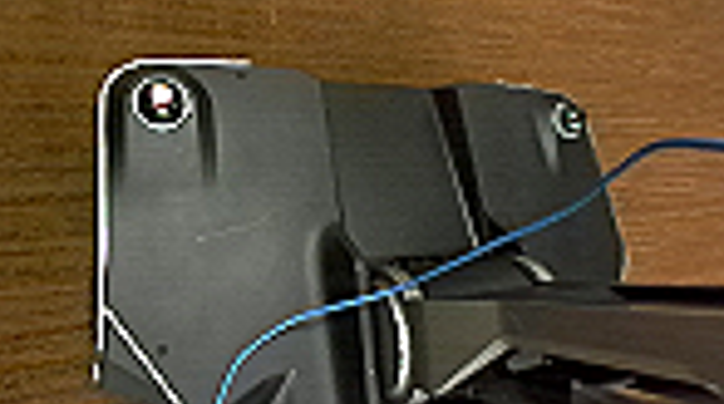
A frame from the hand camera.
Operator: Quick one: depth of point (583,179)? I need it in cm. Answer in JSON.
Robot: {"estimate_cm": 64.0}
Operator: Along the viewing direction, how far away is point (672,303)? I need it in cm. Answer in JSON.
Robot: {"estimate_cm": 24.5}
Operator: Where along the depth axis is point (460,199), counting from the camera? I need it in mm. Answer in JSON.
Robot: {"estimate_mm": 577}
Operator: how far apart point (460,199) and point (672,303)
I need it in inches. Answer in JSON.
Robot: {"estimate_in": 13.4}
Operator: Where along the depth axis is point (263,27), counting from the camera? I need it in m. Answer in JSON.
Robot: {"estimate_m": 0.657}
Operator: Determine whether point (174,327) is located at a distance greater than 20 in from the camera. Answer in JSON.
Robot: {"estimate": false}
